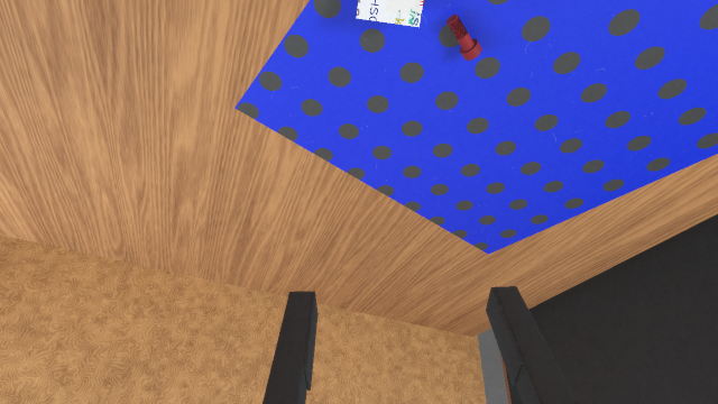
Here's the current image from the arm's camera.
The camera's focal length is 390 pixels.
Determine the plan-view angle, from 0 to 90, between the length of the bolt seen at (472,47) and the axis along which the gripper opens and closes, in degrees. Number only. 53
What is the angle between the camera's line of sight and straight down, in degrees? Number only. 52
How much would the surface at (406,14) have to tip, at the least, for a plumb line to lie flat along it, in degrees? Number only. 59
